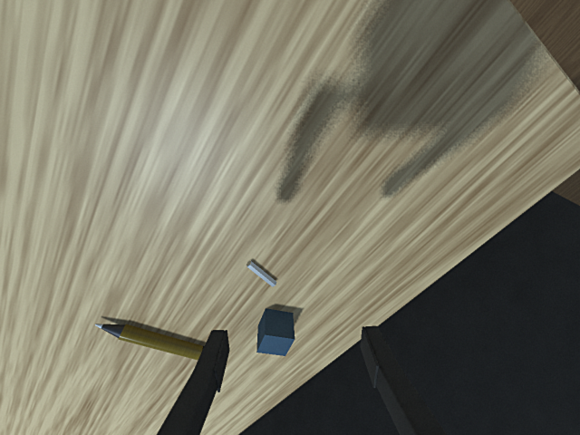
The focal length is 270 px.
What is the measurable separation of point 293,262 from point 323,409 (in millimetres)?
757

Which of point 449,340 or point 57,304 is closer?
point 57,304

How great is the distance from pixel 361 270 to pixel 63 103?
0.251 m

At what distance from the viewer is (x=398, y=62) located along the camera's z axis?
158 millimetres

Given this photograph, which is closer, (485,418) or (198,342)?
(198,342)

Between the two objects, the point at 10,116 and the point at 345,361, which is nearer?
the point at 10,116

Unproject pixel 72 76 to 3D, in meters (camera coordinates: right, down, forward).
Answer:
(-0.125, -0.081, 0.153)

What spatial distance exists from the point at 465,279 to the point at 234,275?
0.576 m

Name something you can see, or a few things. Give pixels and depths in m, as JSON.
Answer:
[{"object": "marker", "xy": [153, 340], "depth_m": 0.272}, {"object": "cube", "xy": [275, 333], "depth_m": 0.253}]

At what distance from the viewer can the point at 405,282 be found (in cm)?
26.3

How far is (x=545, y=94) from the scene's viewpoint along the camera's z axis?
0.567 feet

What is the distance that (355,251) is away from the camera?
237 mm

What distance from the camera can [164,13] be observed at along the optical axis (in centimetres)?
14.0

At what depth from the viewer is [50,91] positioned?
15.6 cm

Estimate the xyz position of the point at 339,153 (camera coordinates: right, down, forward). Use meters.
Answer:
(0.035, -0.045, 0.187)

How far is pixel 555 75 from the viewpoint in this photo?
0.548 feet

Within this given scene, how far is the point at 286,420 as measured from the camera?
35.06 inches

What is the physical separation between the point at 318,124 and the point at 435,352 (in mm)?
620
